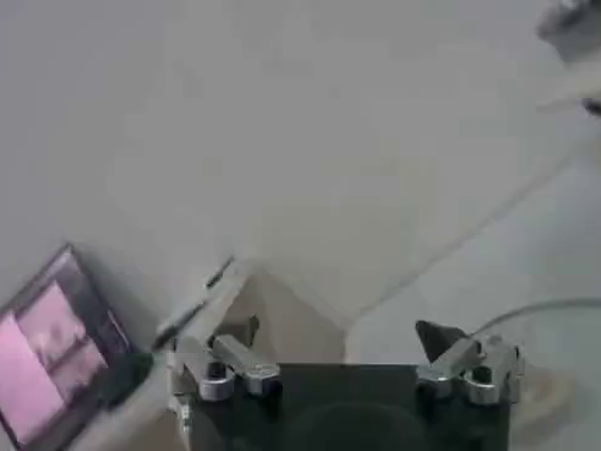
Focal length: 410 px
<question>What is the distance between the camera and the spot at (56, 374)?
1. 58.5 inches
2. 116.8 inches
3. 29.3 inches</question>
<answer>3.</answer>
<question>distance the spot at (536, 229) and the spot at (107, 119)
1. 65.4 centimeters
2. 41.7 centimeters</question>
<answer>1.</answer>
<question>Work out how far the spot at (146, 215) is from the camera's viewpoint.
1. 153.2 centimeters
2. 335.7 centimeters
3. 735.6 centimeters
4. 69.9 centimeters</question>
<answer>4.</answer>
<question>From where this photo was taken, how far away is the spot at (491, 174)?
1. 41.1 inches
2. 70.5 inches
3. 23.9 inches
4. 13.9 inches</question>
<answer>3.</answer>
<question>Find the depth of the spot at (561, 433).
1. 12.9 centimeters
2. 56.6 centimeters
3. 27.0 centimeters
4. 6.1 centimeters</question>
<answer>3.</answer>
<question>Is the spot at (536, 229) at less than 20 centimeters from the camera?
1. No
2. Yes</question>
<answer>1.</answer>
